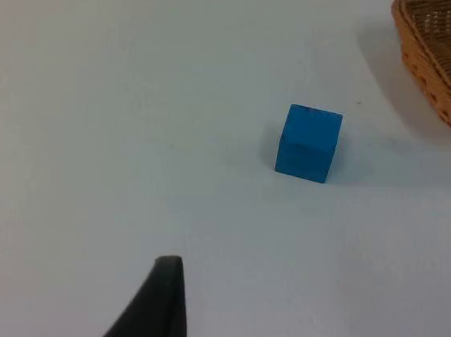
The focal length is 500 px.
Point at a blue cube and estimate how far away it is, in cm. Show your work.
Position in the image: (311, 130)
Edge pixels: (300, 177), (316, 109)
Span in pixels = sqrt((316 - 300)^2 + (177 - 109)^2) = 70 px
Physical span: about 6.6 cm
Distance = focal length * physical span / span in pixels = 500 * 6.6 / 70 = 47.1 cm
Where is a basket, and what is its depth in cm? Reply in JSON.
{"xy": [421, 14], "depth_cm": 56.7}
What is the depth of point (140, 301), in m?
0.095
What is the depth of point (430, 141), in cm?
50.9
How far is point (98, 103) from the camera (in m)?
0.546
